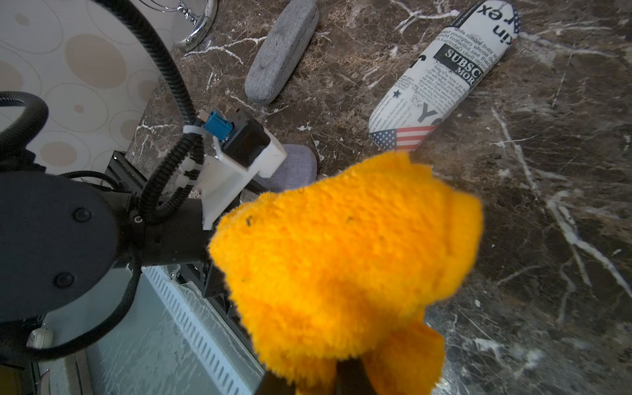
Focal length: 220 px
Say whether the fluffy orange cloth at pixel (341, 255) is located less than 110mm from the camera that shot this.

yes

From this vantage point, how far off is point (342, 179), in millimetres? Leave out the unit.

73

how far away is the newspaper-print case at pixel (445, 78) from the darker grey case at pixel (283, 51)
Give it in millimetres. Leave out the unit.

223

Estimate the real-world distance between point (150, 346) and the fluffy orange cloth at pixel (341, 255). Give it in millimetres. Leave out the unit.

485

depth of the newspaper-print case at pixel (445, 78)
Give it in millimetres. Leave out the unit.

213

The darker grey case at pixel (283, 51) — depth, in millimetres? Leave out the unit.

324

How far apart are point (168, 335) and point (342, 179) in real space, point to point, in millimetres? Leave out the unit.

444

